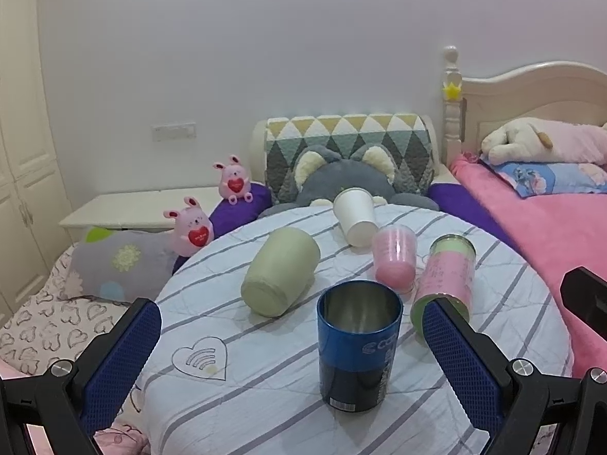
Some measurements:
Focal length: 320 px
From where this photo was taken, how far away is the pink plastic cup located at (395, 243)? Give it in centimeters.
38.9 centimeters
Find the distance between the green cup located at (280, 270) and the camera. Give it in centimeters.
35.8 centimeters
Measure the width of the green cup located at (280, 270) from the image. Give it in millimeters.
71 millimeters
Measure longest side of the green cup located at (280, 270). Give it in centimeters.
11.8 centimeters
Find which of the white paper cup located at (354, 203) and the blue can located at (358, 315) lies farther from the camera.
the white paper cup
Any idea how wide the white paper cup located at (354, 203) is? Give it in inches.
2.2 inches
